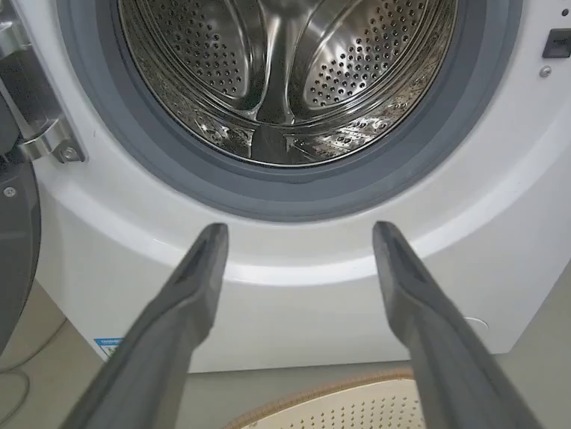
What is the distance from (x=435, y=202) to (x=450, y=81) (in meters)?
0.12

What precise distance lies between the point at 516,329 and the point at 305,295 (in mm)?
320

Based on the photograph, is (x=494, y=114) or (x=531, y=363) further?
(x=531, y=363)

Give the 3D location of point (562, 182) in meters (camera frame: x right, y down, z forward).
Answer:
(0.261, -0.030, 0.327)

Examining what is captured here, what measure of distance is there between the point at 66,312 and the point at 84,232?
0.509 feet

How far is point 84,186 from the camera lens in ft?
1.18

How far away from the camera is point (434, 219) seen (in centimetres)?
38.6

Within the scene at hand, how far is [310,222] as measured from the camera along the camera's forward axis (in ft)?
1.29

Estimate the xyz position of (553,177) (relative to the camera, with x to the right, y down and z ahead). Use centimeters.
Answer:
(24.9, -3.5, 32.3)

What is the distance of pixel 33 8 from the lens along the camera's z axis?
0.862ft

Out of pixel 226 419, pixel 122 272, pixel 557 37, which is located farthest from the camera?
pixel 226 419

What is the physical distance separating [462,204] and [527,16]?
0.18 metres

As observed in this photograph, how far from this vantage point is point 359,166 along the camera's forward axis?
401mm

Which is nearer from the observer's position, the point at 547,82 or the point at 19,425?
the point at 547,82

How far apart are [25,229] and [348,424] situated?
41.8cm

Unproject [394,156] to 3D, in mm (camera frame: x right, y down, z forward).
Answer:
(109, -59, 363)

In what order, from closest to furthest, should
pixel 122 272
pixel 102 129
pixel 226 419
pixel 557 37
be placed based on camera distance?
pixel 557 37
pixel 102 129
pixel 122 272
pixel 226 419

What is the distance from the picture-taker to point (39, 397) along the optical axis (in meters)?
0.60

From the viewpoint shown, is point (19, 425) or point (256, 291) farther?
point (19, 425)

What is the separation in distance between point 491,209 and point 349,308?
20.4 centimetres

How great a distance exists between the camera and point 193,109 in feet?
1.41

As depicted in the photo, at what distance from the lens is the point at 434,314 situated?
0.232ft

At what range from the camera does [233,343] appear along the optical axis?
512mm
